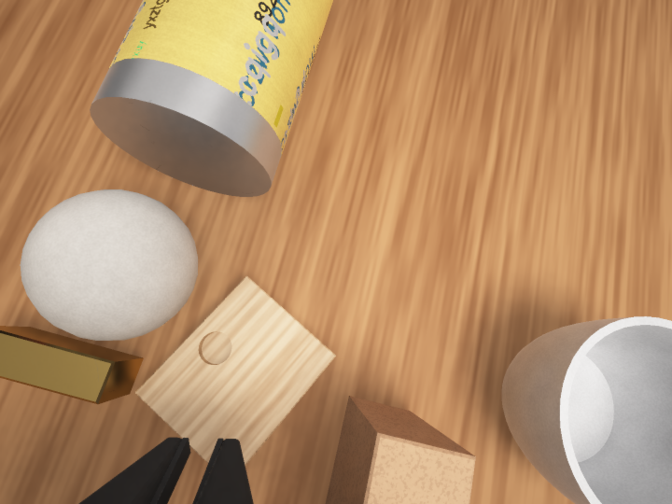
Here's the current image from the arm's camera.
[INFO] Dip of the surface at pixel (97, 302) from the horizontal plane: 36 degrees
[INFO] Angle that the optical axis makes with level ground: 76 degrees
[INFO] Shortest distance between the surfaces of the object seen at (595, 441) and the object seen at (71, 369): 6.0 in
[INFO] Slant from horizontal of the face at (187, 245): 78 degrees
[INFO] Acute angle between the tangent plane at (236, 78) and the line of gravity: 55 degrees
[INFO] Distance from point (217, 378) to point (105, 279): 2.4 in
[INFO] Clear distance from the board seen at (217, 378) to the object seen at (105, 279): 0.4 in
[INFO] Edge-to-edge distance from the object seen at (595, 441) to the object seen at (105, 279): 5.2 in
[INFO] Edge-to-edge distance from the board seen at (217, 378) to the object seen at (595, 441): 2.9 in
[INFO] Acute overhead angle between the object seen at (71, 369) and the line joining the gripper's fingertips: 14 degrees
